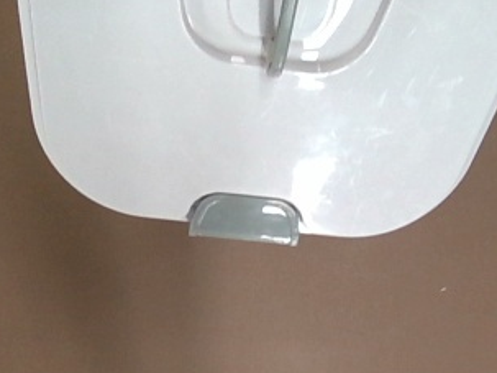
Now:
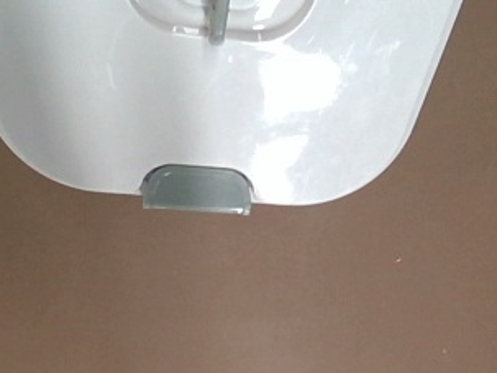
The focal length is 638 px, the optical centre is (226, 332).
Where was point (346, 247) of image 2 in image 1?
[390, 274]
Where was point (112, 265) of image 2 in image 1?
[151, 283]
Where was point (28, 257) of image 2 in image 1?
[68, 272]
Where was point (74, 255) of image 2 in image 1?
[114, 272]
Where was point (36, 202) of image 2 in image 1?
[79, 219]
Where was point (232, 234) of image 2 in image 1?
[273, 257]
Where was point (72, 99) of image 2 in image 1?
[124, 125]
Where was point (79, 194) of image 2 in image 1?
[122, 212]
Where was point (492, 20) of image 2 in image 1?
out of view
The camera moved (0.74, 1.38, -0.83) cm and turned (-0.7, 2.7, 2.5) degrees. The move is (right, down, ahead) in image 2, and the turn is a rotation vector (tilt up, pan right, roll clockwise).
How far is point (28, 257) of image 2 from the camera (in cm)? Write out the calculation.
Match in image 1: (68, 272)
Lens distortion: small
Without the rotation = (68, 272) rotated by (0.7, -2.7, -2.5) degrees = (33, 271)
Shift in y = 271 - 257 = 14 px
Pixels from centre = 271 - 332 = -61 px
Depth = (focal length × move down - pixels from centre × move ahead) / shift = (638 × 1.38 - (-61) × (-0.83)) / 14 = (880.44 - 50.63) / 14 = 829.81 / 14 = 59.3 cm
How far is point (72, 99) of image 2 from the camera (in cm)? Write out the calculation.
Match in image 1: (124, 125)
Lens distortion: small
Without the rotation = (124, 125) rotated by (0.7, -2.7, -2.5) degrees = (83, 120)
Shift in y = 120 - 99 = 21 px
Pixels from centre = 120 - 332 = -212 px
Depth = (focal length × move down - pixels from centre × move ahead) / shift = (638 × 1.38 - (-212) × (-0.83)) / 21 = (880.44 - 175.96) / 21 = 704.48 / 21 = 33.5 cm
